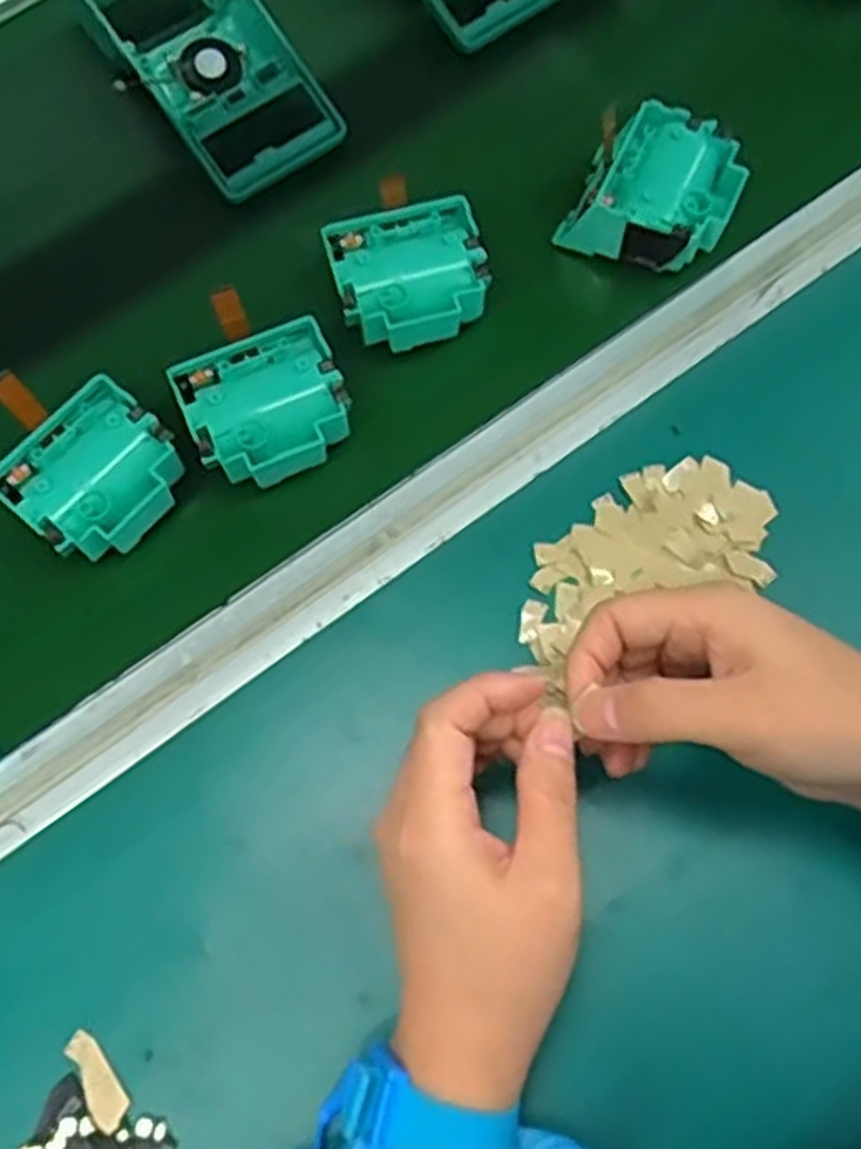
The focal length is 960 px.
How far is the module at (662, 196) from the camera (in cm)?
49.9
